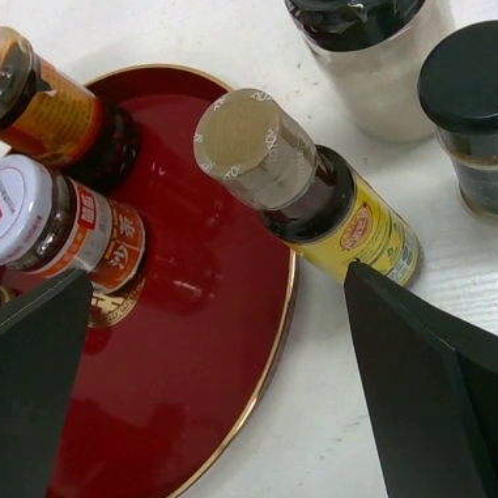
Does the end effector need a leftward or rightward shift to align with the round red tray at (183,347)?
Easy: left.
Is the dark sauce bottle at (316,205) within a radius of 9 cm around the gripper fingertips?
Yes.
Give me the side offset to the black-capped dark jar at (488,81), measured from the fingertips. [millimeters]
Maybe 85 mm right.
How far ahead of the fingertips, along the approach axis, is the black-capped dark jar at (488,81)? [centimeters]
That'd be 5.2 cm.
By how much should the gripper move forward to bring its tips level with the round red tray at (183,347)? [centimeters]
I'd say 5.3 cm.
